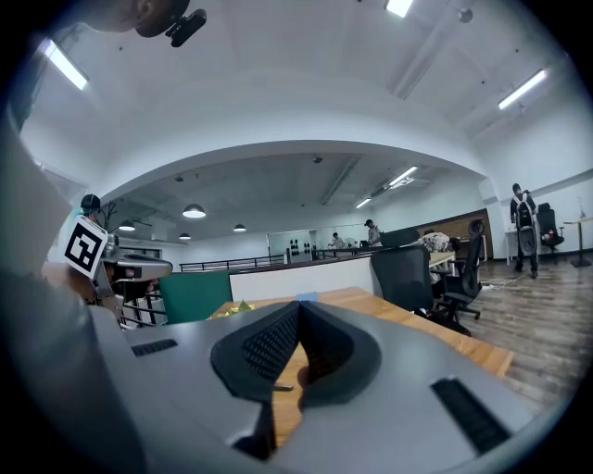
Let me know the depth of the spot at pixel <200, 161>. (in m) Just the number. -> 1.23
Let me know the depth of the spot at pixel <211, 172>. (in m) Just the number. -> 3.45
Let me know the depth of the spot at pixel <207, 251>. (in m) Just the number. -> 5.47
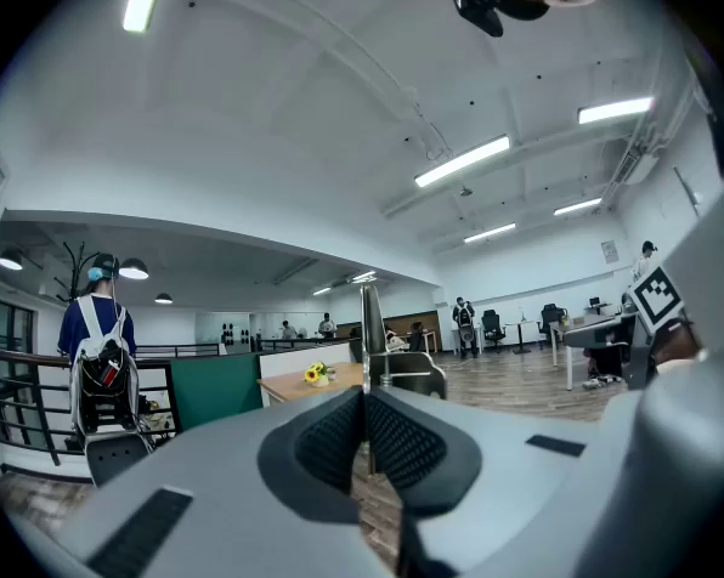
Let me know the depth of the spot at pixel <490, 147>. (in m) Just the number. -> 1.48
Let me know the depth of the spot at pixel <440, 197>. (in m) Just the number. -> 3.39
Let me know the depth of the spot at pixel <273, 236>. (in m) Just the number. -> 1.85
